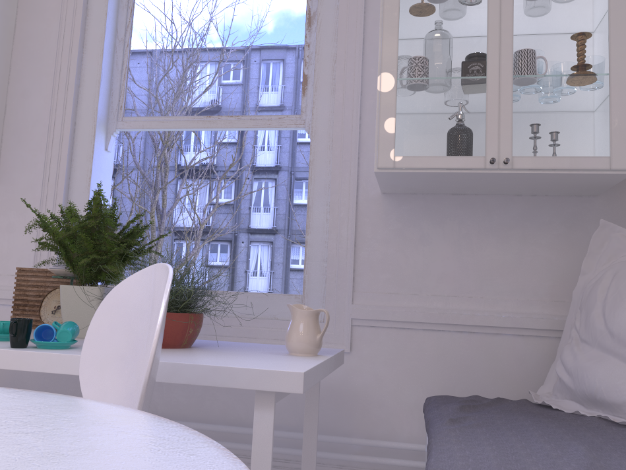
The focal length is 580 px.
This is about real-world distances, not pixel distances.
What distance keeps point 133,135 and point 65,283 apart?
172 inches

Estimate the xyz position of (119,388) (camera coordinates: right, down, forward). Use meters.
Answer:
(-0.40, 0.31, 1.20)

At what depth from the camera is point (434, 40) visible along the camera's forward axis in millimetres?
2028

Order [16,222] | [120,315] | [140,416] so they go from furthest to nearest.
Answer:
[16,222]
[120,315]
[140,416]

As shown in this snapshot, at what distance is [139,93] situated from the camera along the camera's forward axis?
2817mm

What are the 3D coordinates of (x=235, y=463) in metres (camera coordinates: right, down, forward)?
(-0.07, 0.21, 0.55)

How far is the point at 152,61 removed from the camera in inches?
111

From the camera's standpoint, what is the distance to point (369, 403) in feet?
7.57

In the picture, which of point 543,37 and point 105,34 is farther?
point 105,34

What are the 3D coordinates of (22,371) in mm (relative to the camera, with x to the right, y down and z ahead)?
(-1291, 607, 2590)

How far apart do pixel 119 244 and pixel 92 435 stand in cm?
146

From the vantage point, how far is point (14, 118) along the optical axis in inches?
108

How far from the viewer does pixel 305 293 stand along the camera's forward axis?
2.44m

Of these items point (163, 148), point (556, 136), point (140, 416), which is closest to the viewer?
point (140, 416)

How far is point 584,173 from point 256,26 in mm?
1626

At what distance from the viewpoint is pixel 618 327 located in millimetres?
1747

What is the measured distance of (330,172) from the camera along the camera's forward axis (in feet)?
8.15

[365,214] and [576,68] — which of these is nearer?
[576,68]

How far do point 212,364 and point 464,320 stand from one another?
118 centimetres

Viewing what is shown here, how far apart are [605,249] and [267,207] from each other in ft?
13.9

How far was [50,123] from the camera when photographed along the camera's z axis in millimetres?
2701

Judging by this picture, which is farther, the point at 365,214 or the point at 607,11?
the point at 365,214

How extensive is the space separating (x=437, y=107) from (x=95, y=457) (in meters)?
1.71
